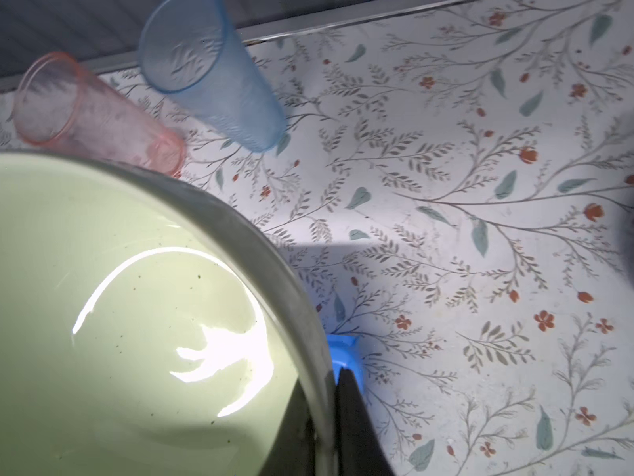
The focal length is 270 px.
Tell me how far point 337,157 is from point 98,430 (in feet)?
0.924

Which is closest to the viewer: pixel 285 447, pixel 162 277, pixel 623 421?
pixel 285 447

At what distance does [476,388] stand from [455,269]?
4.23 inches

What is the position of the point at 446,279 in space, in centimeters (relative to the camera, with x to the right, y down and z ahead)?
(13.4, 4.0, 27.0)

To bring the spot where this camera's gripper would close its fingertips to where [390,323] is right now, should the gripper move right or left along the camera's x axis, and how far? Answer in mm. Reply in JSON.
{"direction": "right", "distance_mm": 76}

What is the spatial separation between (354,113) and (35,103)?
1.058 feet

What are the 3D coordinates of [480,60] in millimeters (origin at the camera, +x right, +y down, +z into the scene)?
(177, -180, 277)

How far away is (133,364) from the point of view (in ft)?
0.423

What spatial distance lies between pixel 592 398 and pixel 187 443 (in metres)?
0.322

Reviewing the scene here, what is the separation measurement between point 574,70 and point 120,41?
617 mm

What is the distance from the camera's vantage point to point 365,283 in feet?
0.960

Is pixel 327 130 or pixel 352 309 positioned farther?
pixel 327 130

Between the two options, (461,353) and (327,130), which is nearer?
(461,353)

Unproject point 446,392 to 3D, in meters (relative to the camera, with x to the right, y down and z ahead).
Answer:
(0.129, 0.143, 0.261)

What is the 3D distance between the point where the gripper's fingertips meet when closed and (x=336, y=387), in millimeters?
13

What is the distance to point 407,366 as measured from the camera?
273 millimetres

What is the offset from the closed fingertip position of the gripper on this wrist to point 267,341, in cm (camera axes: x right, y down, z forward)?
(-2.5, -0.5, 2.6)

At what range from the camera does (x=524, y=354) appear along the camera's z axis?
0.245 metres

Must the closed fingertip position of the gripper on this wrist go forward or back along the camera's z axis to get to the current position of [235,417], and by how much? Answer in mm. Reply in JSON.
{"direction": "forward", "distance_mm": 33}

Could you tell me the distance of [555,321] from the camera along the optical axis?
0.240 meters

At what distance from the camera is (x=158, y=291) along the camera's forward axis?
122 millimetres

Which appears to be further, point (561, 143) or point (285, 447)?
point (561, 143)

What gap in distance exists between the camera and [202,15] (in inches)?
9.03

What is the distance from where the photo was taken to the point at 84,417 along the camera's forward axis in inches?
5.02

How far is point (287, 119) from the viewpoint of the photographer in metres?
0.336

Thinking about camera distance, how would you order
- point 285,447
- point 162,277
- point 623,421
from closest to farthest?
point 285,447, point 162,277, point 623,421

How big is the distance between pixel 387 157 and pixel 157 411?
279 millimetres
